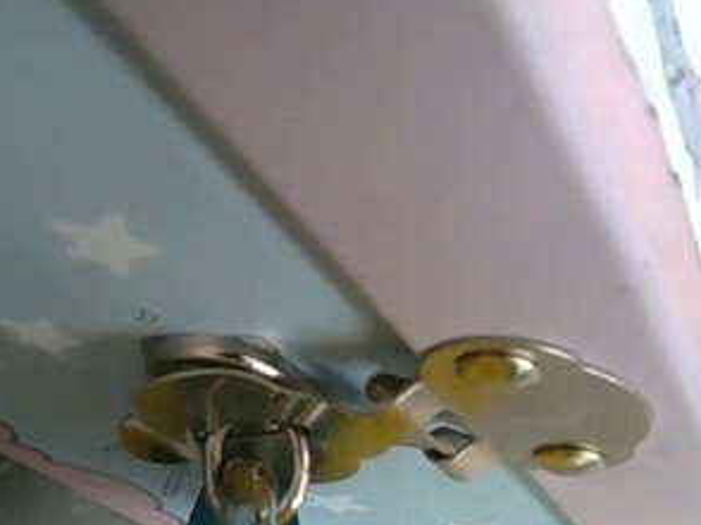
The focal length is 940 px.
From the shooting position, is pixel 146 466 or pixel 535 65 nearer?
pixel 535 65

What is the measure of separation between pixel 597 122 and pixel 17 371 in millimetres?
54

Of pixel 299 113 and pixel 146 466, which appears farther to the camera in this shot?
pixel 146 466

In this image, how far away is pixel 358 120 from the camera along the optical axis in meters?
0.046

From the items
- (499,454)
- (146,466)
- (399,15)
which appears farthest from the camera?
(146,466)

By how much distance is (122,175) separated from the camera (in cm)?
5.2

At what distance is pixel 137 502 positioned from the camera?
11.2 centimetres

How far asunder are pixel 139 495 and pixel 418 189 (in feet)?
0.237

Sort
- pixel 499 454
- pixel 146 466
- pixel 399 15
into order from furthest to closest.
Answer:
pixel 146 466 → pixel 499 454 → pixel 399 15

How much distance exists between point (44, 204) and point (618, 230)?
3.3 centimetres

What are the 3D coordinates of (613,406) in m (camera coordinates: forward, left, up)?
(0.066, -0.017, -0.010)

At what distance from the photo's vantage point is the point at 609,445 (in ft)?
0.231

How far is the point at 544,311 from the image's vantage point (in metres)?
0.058

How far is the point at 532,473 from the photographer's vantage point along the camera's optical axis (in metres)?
0.083

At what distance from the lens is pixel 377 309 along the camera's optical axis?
0.199ft

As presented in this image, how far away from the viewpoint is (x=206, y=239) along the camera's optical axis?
0.057m

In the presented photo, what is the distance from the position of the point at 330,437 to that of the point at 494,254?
0.028m

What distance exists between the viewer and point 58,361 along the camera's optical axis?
75 millimetres

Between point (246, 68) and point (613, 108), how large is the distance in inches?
0.74

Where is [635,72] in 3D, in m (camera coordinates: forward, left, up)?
(0.054, -0.015, 0.010)

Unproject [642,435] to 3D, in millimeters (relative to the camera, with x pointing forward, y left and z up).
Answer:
(69, -20, -12)

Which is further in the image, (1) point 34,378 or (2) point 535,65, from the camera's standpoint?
(1) point 34,378
